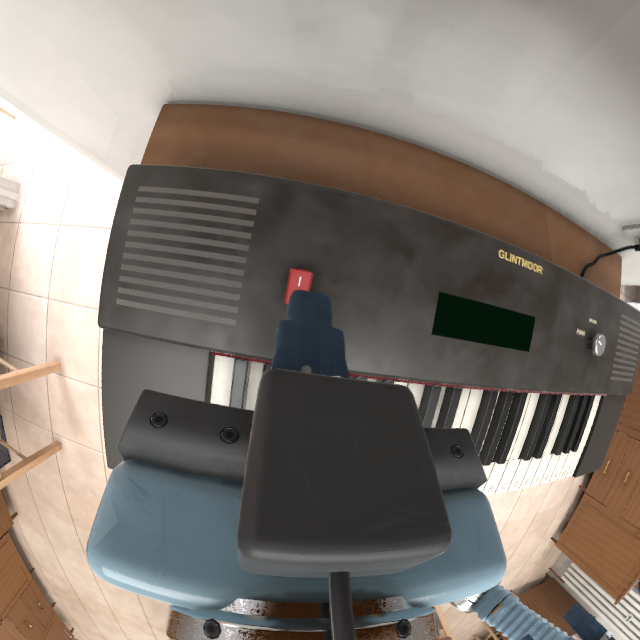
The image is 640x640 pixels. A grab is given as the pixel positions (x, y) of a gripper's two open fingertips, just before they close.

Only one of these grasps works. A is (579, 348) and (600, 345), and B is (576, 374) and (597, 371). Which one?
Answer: A

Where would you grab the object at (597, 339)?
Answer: [[587, 364], [593, 323]]

